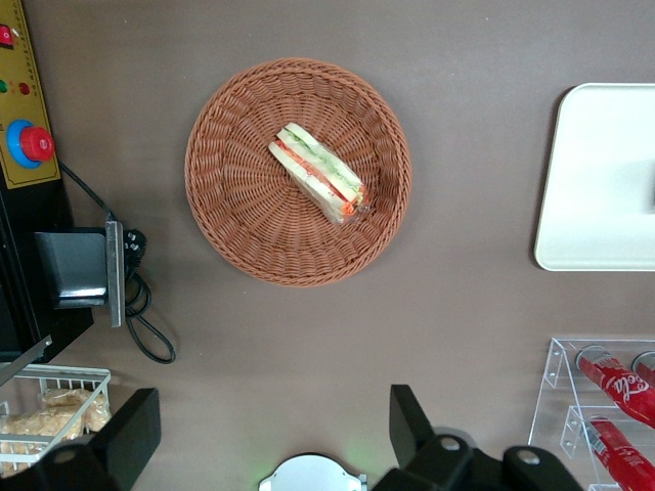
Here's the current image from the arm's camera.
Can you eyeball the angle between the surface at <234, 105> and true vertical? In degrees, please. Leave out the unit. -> 31
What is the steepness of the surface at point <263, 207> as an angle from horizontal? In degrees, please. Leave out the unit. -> 1
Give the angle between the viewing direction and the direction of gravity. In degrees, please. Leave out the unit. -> 17
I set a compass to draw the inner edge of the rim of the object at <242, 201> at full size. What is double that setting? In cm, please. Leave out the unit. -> 27.2
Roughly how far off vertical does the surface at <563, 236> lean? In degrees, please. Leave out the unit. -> 89
